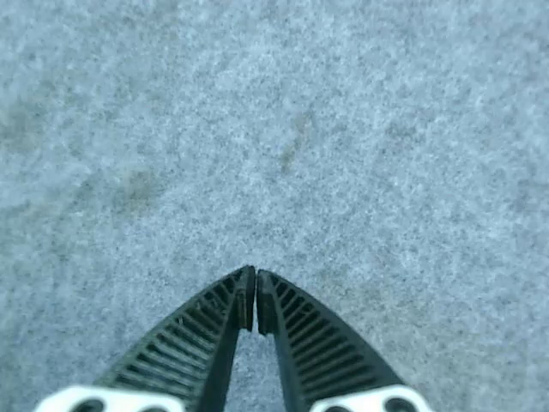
The distance between the lens and the spot at pixel column 7, row 215 is 0.148m.
The estimated distance from the spot at pixel column 533, row 264 to the spot at pixel column 41, row 288 is 0.175m.
The camera's distance to the spot at pixel column 157, row 287 comes out to 0.140m.
Looking through the camera, the spot at pixel column 65, row 246 is about 0.145m away.
The range from the camera to the spot at pixel column 533, row 264 is 0.132m.
The camera is separated from the spot at pixel column 258, row 215 by 0.142m.
The scene depth at the spot at pixel column 41, row 288 is 0.143m.
The distance between the lens and the spot at pixel column 147, row 260 is 0.142m.
